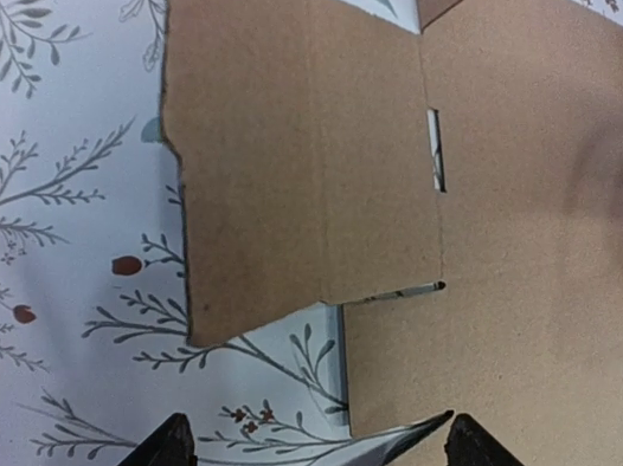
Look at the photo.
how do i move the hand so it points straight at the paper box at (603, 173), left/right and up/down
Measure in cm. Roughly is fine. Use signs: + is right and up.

[+14, +4]

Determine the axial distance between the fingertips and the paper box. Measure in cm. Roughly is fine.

10

